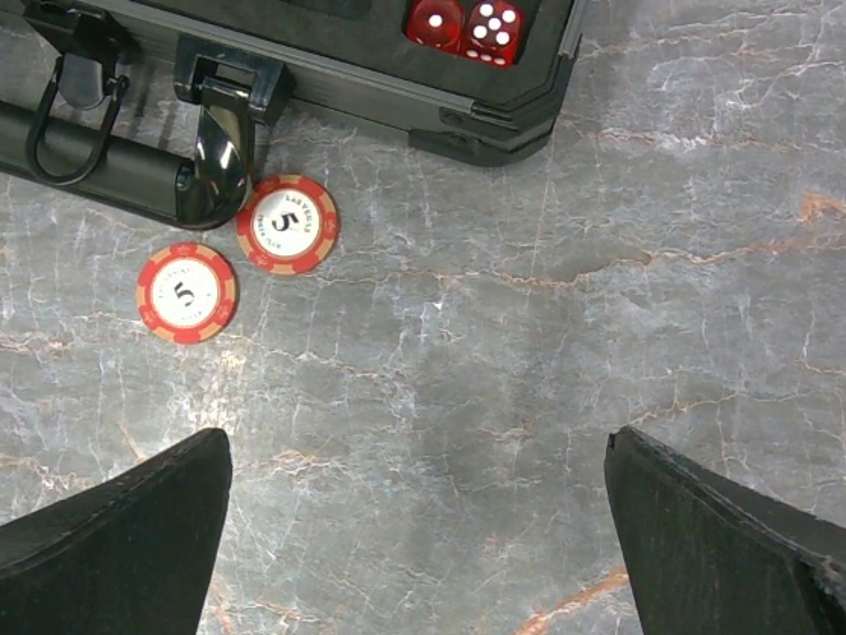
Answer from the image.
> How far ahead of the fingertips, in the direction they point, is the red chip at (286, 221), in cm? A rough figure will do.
Approximately 12 centimeters.
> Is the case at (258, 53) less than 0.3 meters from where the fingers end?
yes
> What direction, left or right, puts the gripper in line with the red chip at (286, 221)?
Looks like left.
